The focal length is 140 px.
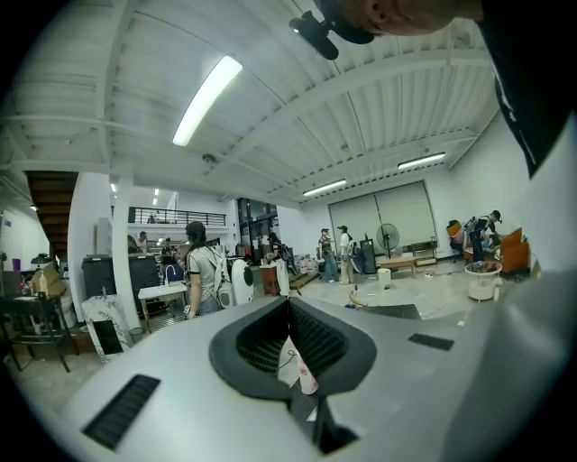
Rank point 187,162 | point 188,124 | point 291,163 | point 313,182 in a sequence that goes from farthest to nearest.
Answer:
point 313,182 → point 291,163 → point 187,162 → point 188,124

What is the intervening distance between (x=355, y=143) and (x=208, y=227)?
257.74 inches

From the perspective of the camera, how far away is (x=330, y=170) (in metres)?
3.025

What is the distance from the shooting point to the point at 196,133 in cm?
146.8

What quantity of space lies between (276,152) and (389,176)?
3.860 metres

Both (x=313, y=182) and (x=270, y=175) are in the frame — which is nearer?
(x=270, y=175)

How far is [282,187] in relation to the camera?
12.440 ft

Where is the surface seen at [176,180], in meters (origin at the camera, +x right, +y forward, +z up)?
(-2.123, 2.098, 0.947)

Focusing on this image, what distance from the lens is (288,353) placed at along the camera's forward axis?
1219mm

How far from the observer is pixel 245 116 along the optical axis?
142.5cm

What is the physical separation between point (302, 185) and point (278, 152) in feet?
5.062

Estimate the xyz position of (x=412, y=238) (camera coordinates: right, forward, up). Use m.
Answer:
(4.029, 3.504, -0.264)

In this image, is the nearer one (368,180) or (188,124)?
(188,124)

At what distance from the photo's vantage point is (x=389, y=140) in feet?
6.572

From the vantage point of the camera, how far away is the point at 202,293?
3.111 feet

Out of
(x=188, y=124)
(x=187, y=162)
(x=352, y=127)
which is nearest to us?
(x=188, y=124)

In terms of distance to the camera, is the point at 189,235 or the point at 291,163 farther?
the point at 291,163

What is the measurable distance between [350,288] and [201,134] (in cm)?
414.4

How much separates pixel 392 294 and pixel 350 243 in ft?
5.026

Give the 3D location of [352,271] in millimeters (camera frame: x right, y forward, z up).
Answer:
(1676, 3284, -1060)

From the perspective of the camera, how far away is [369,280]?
10.496 feet

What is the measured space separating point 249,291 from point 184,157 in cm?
241.9

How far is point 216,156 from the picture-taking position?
81.95 inches
